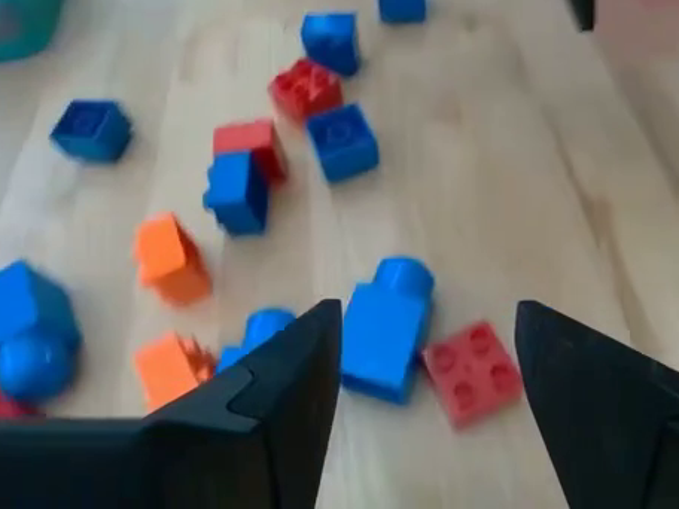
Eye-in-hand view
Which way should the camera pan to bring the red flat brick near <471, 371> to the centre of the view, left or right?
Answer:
Right.
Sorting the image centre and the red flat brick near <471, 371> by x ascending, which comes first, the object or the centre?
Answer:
The centre.
